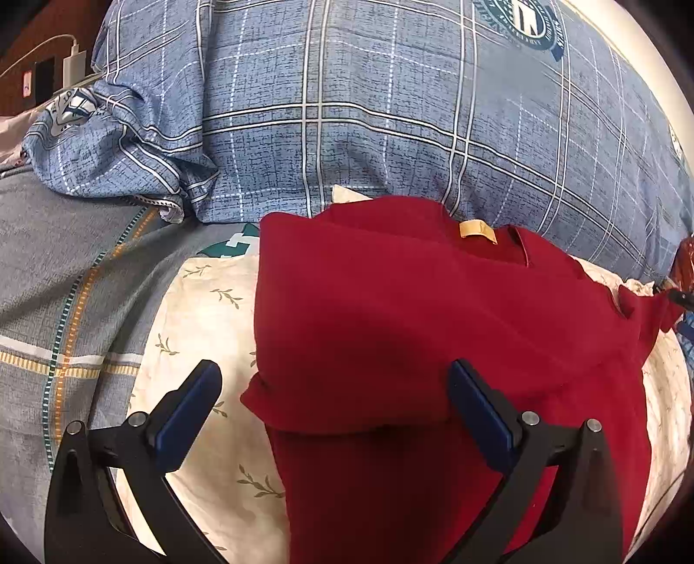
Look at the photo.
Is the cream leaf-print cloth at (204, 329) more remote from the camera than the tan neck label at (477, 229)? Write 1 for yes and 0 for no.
0
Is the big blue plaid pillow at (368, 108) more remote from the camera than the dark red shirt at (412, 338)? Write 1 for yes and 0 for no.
1
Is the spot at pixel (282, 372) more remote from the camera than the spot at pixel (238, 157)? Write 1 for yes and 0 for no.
0
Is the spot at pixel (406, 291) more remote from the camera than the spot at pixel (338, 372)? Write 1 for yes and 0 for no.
1
